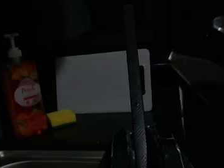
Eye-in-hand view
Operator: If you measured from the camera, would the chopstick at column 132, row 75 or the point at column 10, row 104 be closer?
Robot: The chopstick at column 132, row 75
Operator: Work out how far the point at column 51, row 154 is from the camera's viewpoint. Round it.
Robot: 59 cm
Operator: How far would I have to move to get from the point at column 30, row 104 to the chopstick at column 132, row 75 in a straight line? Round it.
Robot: 58 cm
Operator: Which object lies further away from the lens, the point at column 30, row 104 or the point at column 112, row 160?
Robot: The point at column 30, row 104
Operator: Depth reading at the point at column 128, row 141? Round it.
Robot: 9 cm
